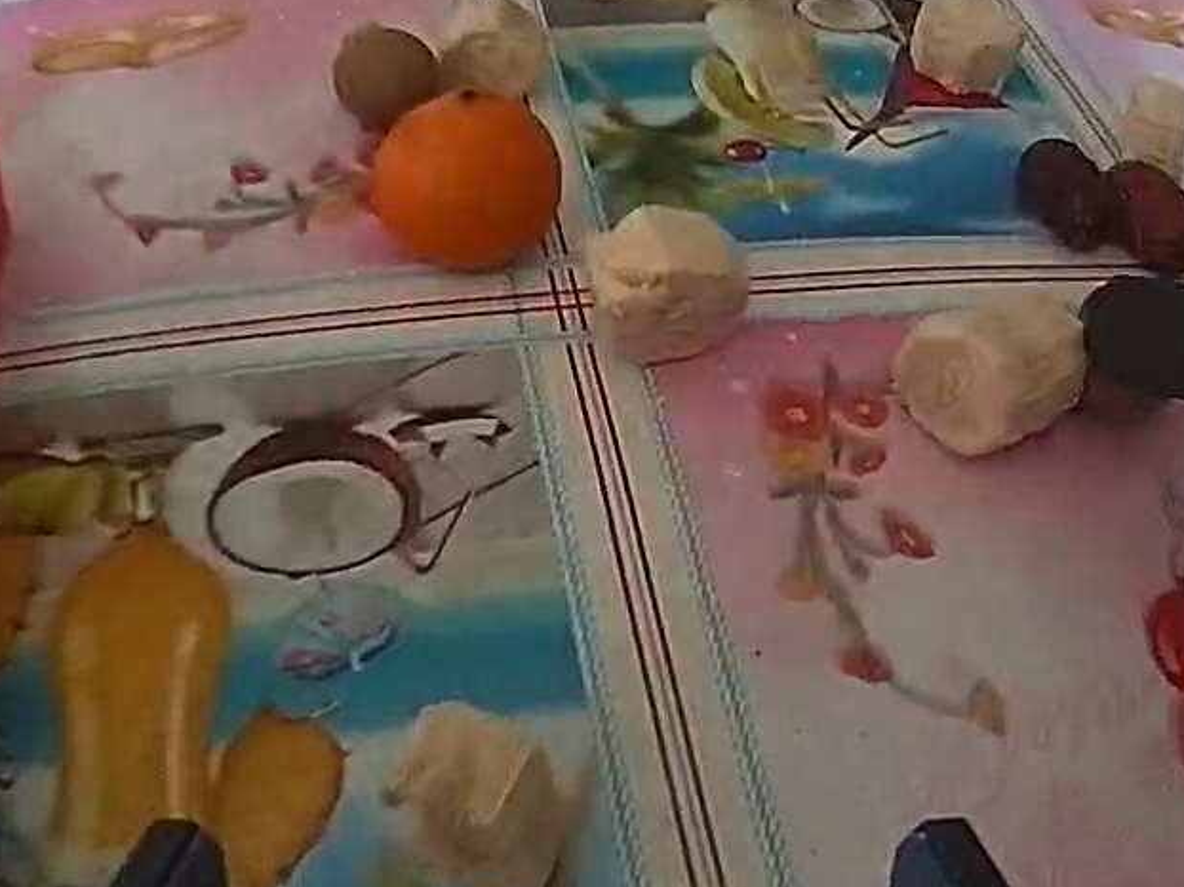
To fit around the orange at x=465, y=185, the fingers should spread 3.4 cm.
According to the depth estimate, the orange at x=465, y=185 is 19.6 cm from the camera.
